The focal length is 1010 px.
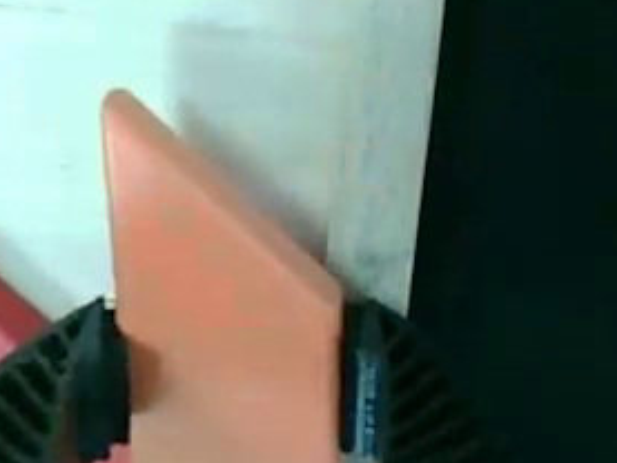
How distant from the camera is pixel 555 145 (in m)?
0.123

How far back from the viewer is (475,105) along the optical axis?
4.74 inches

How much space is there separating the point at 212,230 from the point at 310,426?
0.026m

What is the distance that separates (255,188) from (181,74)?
0.017 m

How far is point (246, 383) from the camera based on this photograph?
0.119m

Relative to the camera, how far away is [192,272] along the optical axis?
114mm

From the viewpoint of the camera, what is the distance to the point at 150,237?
0.374ft

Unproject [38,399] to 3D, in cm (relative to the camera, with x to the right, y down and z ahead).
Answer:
(-2.9, 1.8, 10.7)

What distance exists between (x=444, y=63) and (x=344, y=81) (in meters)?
0.012

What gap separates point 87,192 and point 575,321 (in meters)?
0.064

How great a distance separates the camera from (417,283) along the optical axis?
13.0cm

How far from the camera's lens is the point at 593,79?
0.119 metres

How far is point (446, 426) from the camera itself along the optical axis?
106mm

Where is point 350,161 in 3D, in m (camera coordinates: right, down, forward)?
(0.005, -0.008, 0.120)

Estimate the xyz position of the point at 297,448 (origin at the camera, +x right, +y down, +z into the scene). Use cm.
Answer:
(-0.1, 2.6, 12.0)

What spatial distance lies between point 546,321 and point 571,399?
13mm

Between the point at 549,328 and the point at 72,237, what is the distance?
0.062m

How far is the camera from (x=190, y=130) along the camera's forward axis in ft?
0.393
